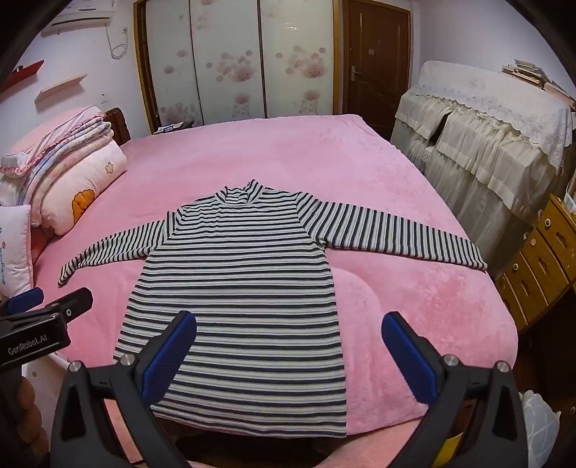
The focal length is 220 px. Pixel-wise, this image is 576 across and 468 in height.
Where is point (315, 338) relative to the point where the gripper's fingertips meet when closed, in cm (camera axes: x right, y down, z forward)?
(4.2, 11.1, 20.2)

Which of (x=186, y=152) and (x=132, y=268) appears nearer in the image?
(x=132, y=268)

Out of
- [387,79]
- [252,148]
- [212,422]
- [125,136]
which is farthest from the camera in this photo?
[387,79]

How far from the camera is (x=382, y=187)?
0.638 meters

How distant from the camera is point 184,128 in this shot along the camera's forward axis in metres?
1.777

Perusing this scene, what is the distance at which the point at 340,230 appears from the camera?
501 mm

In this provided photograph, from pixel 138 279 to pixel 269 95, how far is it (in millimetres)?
2157

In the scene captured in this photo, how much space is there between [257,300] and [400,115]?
81.08 inches

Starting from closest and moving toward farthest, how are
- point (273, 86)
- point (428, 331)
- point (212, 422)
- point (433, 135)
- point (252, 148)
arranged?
point (212, 422)
point (428, 331)
point (252, 148)
point (433, 135)
point (273, 86)

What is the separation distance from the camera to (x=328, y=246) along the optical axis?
1.568ft

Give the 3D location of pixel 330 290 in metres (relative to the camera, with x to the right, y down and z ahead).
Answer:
(0.075, 0.078, 0.393)

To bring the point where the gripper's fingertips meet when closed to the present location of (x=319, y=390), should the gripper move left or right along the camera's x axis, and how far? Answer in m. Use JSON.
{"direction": "right", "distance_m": 0.043}

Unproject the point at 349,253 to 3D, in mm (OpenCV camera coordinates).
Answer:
(128, 13, 459)

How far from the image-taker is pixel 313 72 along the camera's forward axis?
1.646m

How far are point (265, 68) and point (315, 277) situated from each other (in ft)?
7.192

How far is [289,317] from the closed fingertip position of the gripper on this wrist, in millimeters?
245

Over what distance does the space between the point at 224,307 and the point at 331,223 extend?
0.310 meters

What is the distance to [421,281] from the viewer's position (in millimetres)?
392

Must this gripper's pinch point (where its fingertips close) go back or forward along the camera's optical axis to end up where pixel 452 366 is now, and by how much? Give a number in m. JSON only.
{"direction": "back", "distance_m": 0.069}

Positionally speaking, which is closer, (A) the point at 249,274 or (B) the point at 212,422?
(B) the point at 212,422

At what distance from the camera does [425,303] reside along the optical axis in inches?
14.00

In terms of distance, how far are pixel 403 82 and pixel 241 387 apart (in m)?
3.396

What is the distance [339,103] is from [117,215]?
2.232m

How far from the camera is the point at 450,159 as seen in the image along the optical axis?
3.199ft

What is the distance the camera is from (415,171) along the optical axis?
712mm

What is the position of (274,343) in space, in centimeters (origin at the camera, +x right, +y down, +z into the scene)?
(-2.3, 15.5, 32.9)

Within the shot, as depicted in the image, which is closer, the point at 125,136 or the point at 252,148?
the point at 252,148
